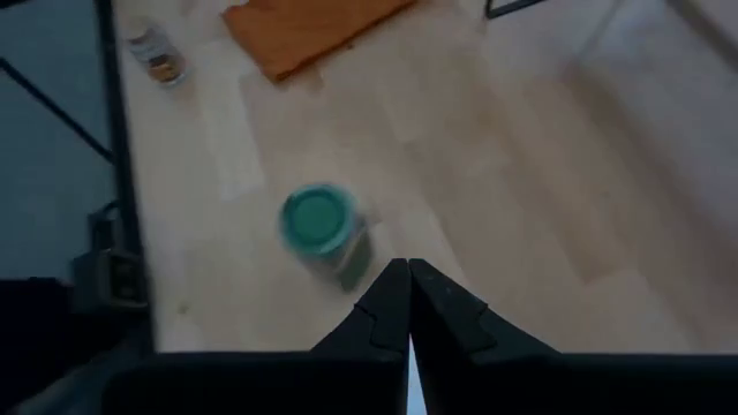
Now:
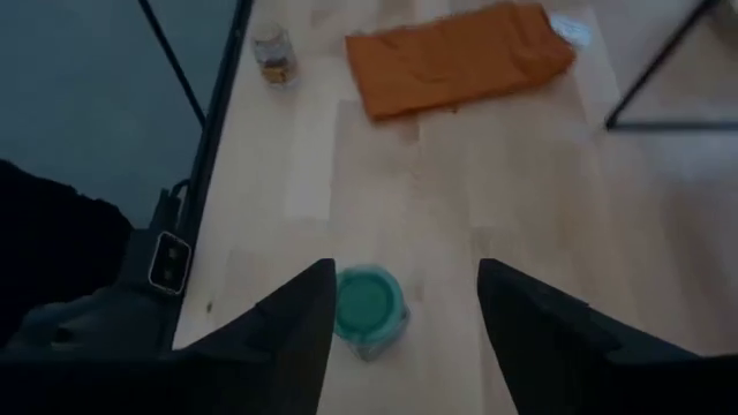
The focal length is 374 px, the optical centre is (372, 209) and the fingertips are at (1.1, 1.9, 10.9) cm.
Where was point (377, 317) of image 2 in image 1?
[332, 225]
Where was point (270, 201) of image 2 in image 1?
[203, 189]
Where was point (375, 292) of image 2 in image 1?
[323, 204]
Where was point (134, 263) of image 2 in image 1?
[85, 290]
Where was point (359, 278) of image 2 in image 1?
[305, 197]
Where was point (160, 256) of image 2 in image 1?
[113, 276]
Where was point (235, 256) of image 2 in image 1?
[189, 253]
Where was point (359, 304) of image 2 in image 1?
[312, 219]
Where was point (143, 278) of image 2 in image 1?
[101, 302]
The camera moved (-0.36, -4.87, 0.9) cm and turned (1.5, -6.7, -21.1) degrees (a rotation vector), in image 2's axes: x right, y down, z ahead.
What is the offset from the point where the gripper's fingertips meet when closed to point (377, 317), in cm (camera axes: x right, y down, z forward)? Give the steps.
Match in image 1: (332, 225)
Lens distortion: small
With the camera's turn undone = (332, 225) rotated by (-1.5, 6.7, 21.1) degrees = (370, 227)
Shift in y = 227 - 317 = -90 px
Pixels from centre = 227 - 209 = 18 px
Depth = (focal length × move down - pixels from centre × move ahead) / shift = (374 × (-4.87) - 18 × 0.9) / (-90) = (-1821.38 - 16.2) / (-90) = -1837.58 / (-90) = 20.4 cm
Right of the camera = (x - centre x) × depth / focal length = (377 - 372) × 20.4 / 374 = 0.3 cm
Down from the camera = (y - centre y) × depth / focal length = (317 - 209) × 20.4 / 374 = 5.9 cm
Offset = (right, down, depth) - fingertips = (0.3, 5.9, 20.4) - (1.1, 1.9, 10.9) = (-0.8, 4.0, 9.5) cm
Between the fingers? no
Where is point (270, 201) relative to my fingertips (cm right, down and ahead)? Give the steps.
Match in image 1: (203, 189)
Lens distortion: small
With the camera's turn undone = (203, 189) rotated by (-1.5, 6.7, 21.1) degrees = (268, 150)
Shift in y = 150 - 201 = -51 px
Pixels from centre = 150 - 209 = -59 px
Depth = (focal length × move down - pixels from centre × move ahead) / shift = (374 × (-4.87) - (-59) × 0.9) / (-51) = (-1821.38 - (-53.1)) / (-51) = -1768.28 / (-51) = 34.7 cm
Right of the camera = (x - centre x) × depth / focal length = (270 - 372) × 34.7 / 374 = -9.5 cm
Down from the camera = (y - centre y) × depth / focal length = (201 - 209) × 34.7 / 374 = -0.7 cm
Offset = (right, down, depth) - fingertips = (-9.5, -0.7, 34.7) - (1.1, 1.9, 10.9) = (-10.6, -2.6, 23.8) cm
Between the fingers? no
